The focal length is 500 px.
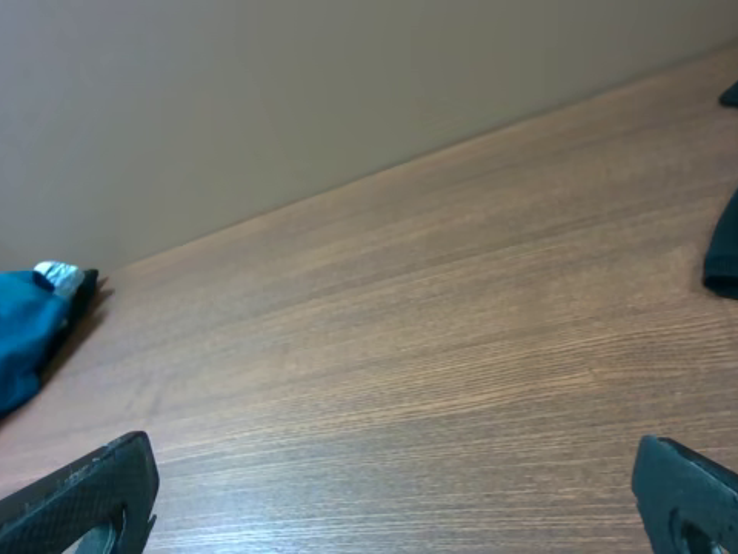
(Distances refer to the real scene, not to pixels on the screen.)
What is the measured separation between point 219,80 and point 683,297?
521 mm

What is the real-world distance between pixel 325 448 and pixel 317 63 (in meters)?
0.41

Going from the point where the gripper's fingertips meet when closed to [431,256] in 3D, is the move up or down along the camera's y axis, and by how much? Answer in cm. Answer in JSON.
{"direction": "up", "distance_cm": 5.3}

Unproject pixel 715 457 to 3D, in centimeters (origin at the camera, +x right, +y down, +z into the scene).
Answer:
(15.5, 8.1, 21.0)

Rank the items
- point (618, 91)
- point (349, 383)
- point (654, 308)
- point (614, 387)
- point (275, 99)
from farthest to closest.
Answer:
point (275, 99)
point (618, 91)
point (349, 383)
point (654, 308)
point (614, 387)

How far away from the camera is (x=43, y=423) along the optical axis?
1.714 feet

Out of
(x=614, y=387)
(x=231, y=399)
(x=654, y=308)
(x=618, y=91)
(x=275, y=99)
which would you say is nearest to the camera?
(x=614, y=387)

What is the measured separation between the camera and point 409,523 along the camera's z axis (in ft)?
0.84

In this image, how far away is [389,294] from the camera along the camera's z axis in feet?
1.37

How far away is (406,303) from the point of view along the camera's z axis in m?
0.40

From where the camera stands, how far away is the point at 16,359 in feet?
1.92

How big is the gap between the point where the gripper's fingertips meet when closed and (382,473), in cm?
20.9

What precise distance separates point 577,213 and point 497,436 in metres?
0.20

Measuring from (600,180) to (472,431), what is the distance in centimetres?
25.0

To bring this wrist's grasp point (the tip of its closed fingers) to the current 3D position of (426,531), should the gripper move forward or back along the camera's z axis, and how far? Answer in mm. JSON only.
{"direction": "forward", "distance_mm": 154}

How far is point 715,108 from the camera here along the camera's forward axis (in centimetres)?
40.8

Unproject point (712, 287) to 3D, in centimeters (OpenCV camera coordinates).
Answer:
(19.9, 0.6, 27.2)

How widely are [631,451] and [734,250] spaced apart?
140mm

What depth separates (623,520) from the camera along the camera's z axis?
0.21 metres

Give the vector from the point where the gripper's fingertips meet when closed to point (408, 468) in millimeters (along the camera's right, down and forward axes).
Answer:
(16, 74, 187)

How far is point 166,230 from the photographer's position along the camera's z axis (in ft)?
2.45

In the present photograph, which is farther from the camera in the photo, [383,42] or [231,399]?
[383,42]

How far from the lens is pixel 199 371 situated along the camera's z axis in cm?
46.5

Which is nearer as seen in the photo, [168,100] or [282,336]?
[282,336]

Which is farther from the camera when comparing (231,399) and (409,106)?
(409,106)

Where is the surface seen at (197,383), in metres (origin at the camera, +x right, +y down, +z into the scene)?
(-0.149, 0.094, 0.450)

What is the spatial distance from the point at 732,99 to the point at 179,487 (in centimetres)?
53.5
